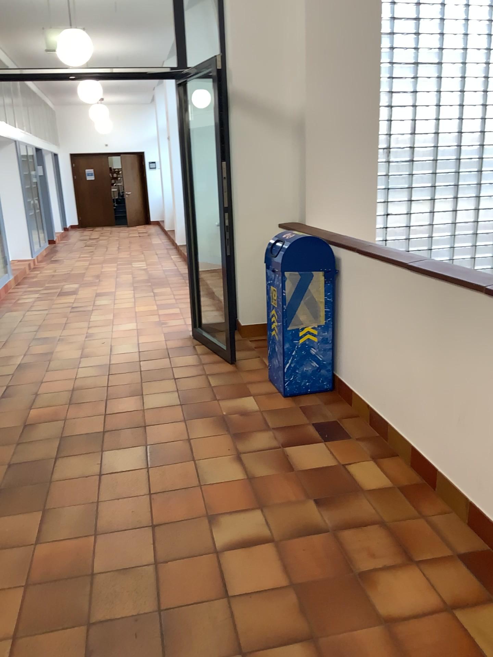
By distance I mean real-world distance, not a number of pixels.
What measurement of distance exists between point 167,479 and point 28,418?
4.29ft

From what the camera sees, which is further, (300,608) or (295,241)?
(295,241)

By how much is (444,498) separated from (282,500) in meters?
0.74

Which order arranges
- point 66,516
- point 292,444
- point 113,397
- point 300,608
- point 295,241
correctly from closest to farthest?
point 300,608 → point 66,516 → point 292,444 → point 295,241 → point 113,397

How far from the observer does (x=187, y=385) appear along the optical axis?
401 cm

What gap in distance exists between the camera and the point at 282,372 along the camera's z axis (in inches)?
145

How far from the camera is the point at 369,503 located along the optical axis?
2.51 meters

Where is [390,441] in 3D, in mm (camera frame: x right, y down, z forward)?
(799, 663, 3008)

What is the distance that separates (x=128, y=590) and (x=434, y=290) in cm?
178

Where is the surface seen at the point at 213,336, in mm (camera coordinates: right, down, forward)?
(-292, 135, 4934)

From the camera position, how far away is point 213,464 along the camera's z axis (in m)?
2.91

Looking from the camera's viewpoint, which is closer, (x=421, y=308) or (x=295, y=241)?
(x=421, y=308)

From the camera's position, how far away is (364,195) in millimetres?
4832

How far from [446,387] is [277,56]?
3388 mm

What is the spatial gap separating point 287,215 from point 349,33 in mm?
1547

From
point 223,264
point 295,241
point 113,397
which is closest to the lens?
point 295,241

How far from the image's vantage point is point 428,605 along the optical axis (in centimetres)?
192

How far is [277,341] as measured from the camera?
3631 millimetres

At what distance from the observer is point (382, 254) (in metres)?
2.98

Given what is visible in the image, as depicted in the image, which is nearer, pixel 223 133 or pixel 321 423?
pixel 321 423

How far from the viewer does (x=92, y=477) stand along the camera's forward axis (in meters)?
2.82

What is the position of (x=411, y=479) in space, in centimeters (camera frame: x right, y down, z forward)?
(81, 77, 266)

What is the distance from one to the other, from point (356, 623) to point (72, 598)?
1.04 metres
